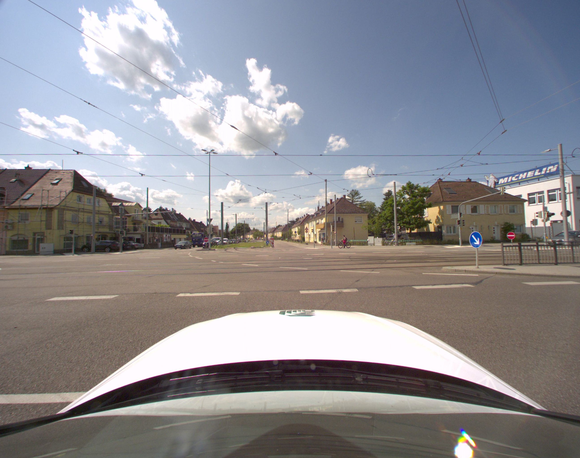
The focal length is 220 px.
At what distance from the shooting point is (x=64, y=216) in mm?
30525

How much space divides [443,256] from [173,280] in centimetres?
1474

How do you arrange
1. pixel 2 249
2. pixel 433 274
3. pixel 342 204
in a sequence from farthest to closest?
pixel 342 204 > pixel 2 249 > pixel 433 274

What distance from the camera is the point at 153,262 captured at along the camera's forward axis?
13562 millimetres

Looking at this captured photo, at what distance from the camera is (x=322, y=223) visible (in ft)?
149

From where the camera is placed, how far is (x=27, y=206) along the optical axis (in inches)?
1121

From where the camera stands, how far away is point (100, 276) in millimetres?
8986

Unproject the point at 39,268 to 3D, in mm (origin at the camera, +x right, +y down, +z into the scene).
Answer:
(-13962, 2230, 11925)

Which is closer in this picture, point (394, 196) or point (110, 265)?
point (110, 265)

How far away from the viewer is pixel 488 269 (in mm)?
7372

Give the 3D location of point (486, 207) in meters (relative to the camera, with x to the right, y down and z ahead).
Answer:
(27.87, -2.86, 31.46)

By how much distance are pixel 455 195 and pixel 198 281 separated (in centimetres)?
3716

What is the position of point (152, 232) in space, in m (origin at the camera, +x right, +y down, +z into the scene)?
(-27.73, 0.99, 42.43)

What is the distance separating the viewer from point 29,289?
6453mm

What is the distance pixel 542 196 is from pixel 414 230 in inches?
1151

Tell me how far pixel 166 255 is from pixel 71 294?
14735 millimetres

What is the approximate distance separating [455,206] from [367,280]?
32482mm

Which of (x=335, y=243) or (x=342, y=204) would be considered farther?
(x=342, y=204)

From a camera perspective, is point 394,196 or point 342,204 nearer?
point 394,196

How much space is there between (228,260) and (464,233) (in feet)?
109

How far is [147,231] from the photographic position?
131 feet

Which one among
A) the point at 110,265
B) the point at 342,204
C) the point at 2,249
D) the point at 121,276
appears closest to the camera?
the point at 121,276

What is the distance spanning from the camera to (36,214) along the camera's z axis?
29.2 m
